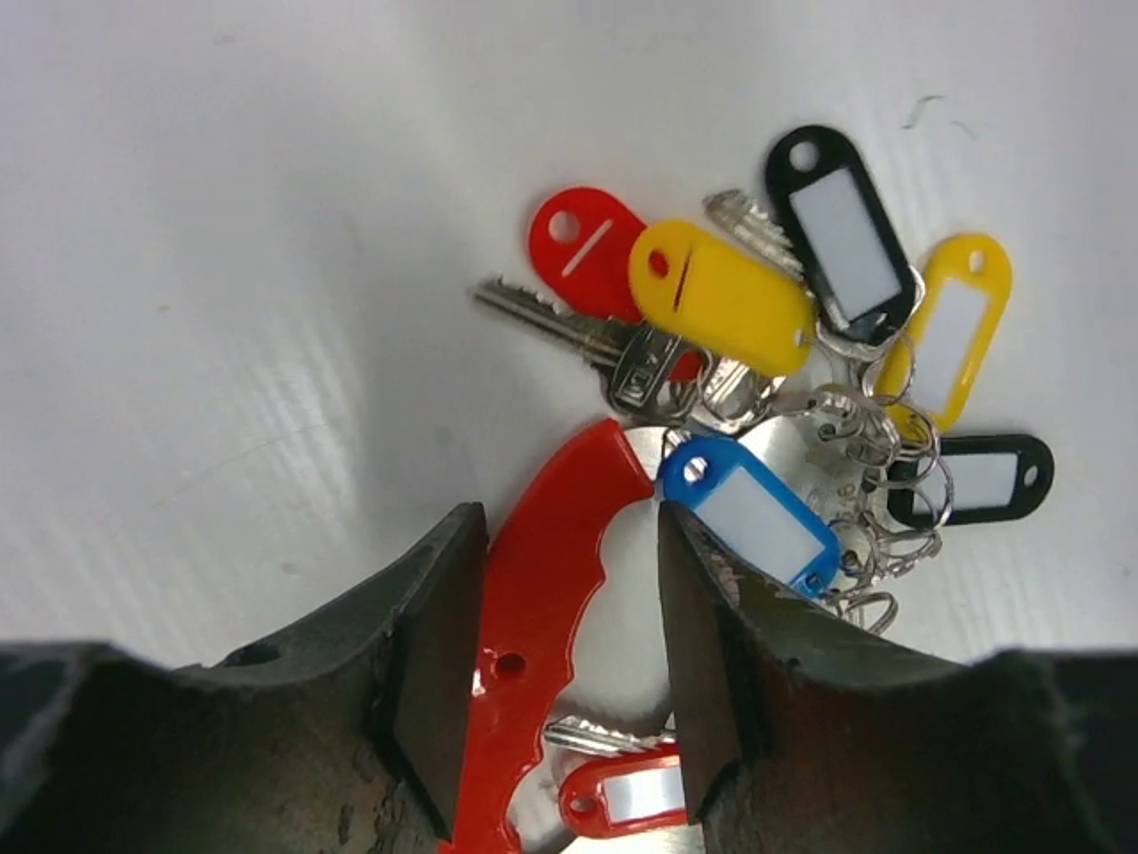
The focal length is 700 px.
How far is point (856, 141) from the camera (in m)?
0.148
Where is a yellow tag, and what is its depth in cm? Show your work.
Position in the image: (697, 289)
Edges: (699, 343), (744, 254)
Apparent size = sqrt((744 - 699)^2 + (343 - 254)^2) = 100 px
Physical size ≈ 2.1 cm
Depth = focal length * physical size / apparent size = 700 * 2.1 / 100 = 14.7 cm
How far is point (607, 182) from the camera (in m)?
0.140
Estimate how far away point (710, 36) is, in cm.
13.8
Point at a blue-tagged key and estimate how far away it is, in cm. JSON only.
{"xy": [737, 497], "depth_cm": 15.2}
